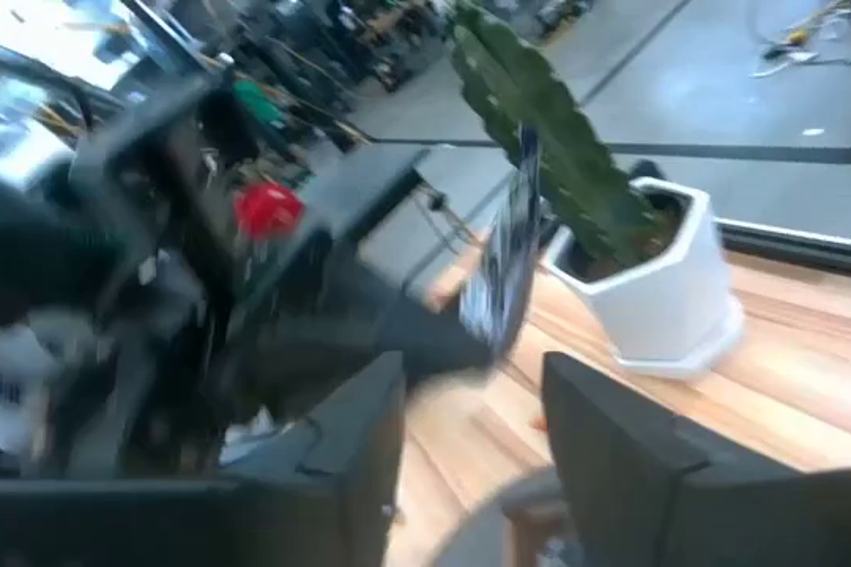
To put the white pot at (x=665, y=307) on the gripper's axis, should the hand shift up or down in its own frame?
down
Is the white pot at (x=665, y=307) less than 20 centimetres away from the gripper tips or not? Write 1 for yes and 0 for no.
0
